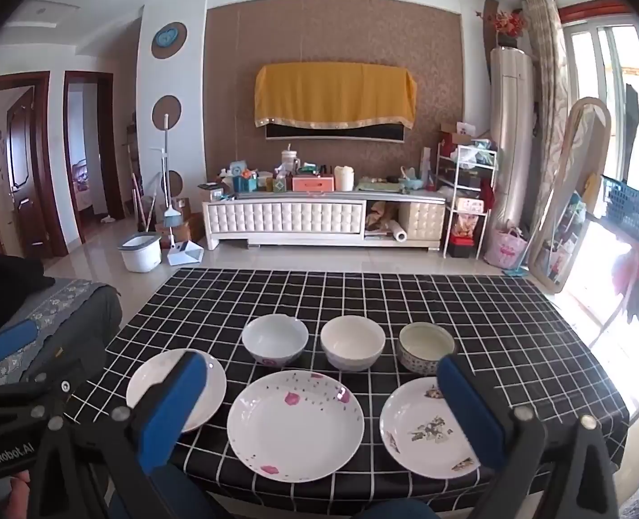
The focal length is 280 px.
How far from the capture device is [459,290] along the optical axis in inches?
26.87

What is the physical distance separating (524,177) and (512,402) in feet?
6.420

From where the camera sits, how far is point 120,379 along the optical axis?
0.382 m

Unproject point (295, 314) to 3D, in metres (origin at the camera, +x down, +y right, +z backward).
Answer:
(0.122, -0.053, -0.596)

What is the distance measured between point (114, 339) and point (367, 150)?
2.006m

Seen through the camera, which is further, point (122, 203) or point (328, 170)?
point (122, 203)

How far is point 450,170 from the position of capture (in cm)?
177.5

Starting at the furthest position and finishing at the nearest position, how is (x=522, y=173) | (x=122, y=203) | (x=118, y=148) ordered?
(x=122, y=203), (x=118, y=148), (x=522, y=173)

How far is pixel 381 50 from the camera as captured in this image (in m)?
1.617

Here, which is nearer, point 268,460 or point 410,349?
point 268,460

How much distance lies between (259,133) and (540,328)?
6.944ft

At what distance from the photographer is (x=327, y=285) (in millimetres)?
711

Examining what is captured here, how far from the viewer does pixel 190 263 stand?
178.7 cm

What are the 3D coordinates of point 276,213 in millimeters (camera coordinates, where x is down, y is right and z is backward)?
(-318, -299, -1866)

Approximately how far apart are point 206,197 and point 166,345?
152.9 centimetres

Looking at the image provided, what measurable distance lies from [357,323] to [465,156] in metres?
1.663

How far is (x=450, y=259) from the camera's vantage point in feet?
6.166

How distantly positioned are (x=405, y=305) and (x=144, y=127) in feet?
8.214

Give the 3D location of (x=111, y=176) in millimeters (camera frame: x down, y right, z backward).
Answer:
(-1141, -2731, -2735)

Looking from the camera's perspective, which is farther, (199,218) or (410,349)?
(199,218)

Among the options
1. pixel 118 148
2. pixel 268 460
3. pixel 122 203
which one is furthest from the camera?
pixel 122 203

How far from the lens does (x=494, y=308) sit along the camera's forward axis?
60.1cm

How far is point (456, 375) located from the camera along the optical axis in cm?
9.2
